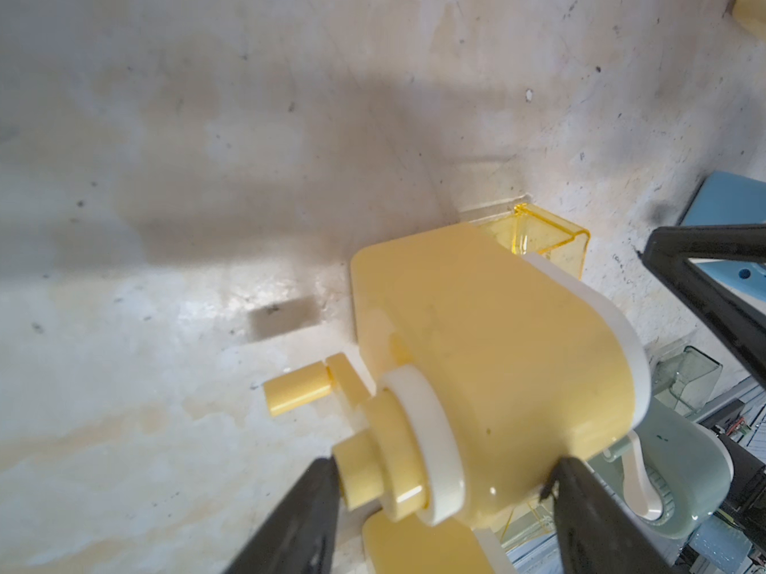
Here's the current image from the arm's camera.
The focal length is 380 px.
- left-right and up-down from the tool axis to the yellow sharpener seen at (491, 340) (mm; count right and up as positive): (16, 24)
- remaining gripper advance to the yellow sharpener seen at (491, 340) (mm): 14
